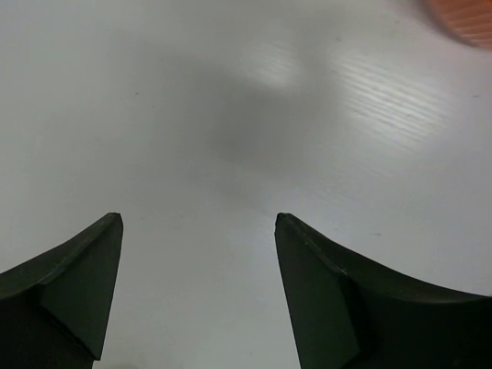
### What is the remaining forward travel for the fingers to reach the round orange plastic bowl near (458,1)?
Around 14.2 centimetres.

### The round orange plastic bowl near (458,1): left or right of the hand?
Right.

